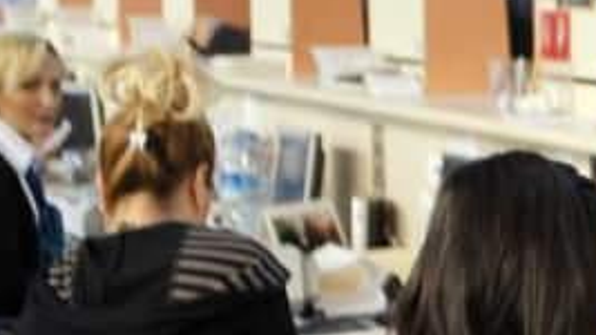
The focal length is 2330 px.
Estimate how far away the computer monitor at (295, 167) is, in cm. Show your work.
Edges: (296, 131), (296, 203)
Actual span ≈ 17.1 cm
Span in the image = 203 − 131 = 72 px
Distance from the camera = focal length × actual span ÷ span in the image = 2330 × 17.1 ÷ 72 = 553.4 cm
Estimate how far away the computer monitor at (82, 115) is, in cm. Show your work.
Edges: (81, 88), (79, 150)
Actual span ≈ 20.3 cm
Span in the image = √((81 − 79)² + (150 − 88)²) = 62 px
Distance from the camera = focal length × actual span ÷ span in the image = 2330 × 20.3 ÷ 62 = 762.9 cm
